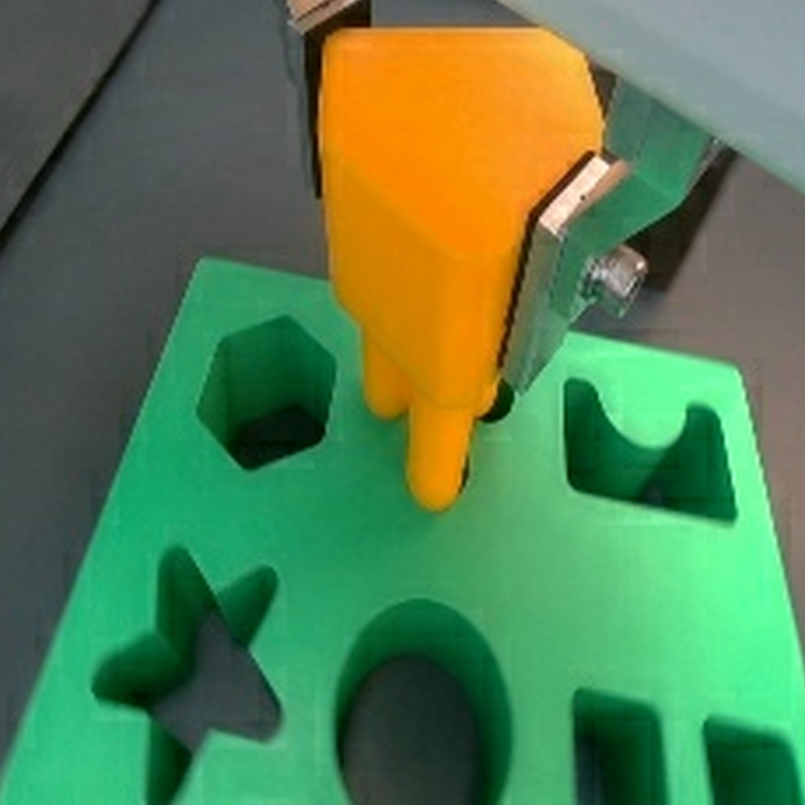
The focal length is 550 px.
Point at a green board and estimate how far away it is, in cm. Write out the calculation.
Pixel: (607, 579)
Edges: (96, 533), (771, 533)
Apparent span = 771 - 96 = 675 px
Real span ~ 22.8 cm
Depth = focal length * real span / apparent span = 550 * 22.8 / 675 = 18.6 cm
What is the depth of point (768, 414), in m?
0.271
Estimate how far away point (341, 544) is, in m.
0.179
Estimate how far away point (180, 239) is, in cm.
30.4
